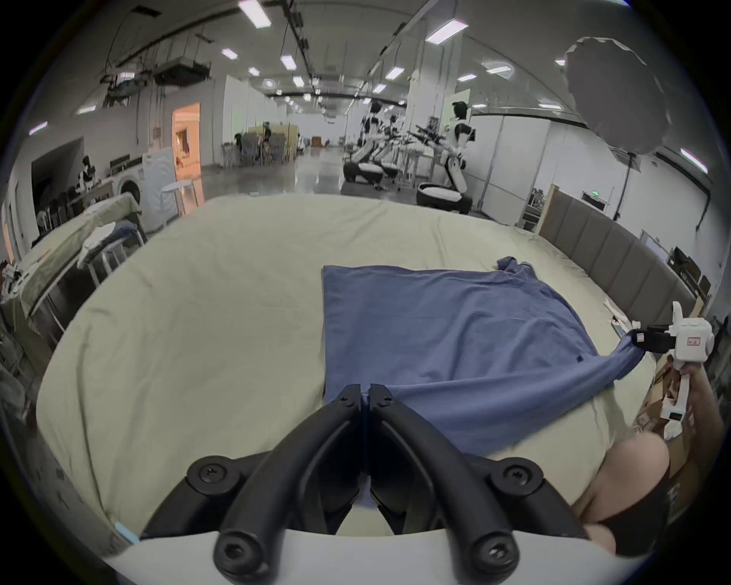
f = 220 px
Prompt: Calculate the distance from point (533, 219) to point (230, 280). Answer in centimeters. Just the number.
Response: 477.2

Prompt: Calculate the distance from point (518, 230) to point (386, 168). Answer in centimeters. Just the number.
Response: 417.6

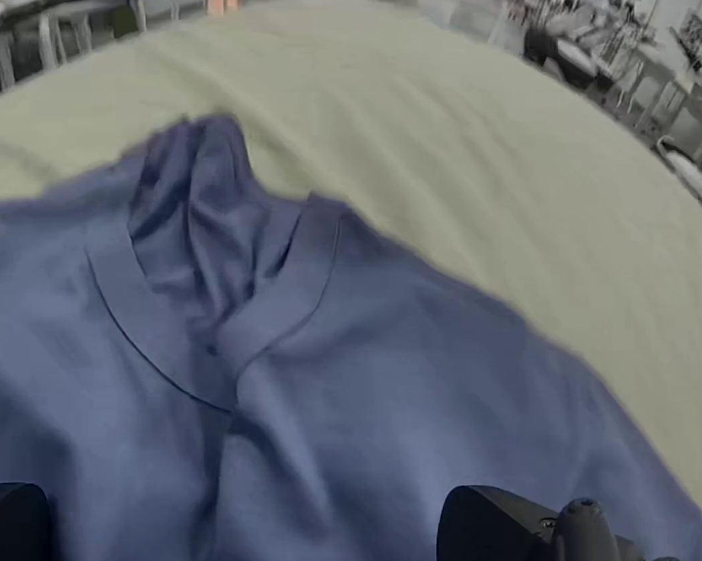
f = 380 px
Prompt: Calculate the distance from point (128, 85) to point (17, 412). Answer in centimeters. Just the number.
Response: 27.1

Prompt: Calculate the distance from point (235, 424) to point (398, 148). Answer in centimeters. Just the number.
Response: 22.0

